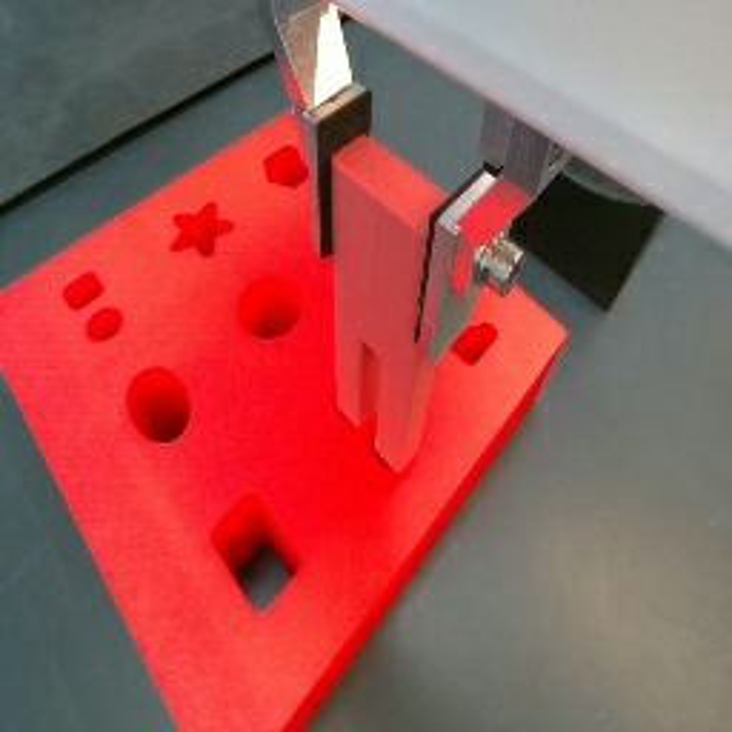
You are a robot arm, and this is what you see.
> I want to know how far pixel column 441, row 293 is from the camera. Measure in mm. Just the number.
116
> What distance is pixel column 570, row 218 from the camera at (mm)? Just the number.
307
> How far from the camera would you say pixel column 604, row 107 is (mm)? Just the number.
65
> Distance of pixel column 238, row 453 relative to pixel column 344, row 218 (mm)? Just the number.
105
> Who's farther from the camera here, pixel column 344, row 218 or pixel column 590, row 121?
pixel column 344, row 218
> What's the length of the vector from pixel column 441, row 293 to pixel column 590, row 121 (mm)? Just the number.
53
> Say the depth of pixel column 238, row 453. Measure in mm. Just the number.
204
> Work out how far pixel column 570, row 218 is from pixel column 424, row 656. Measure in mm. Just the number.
234
